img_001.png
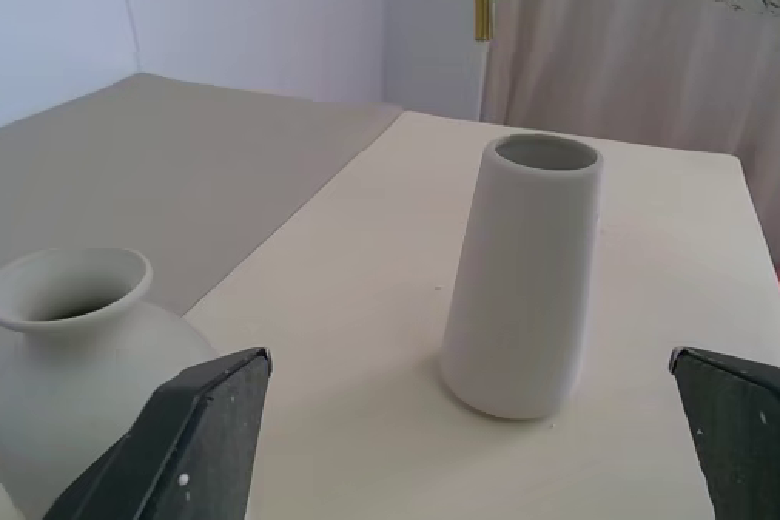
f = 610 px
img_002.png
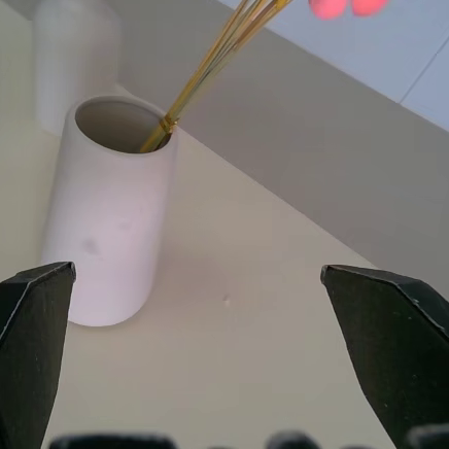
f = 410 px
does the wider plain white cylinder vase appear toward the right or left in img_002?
Left
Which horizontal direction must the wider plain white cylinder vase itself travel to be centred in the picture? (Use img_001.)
Left
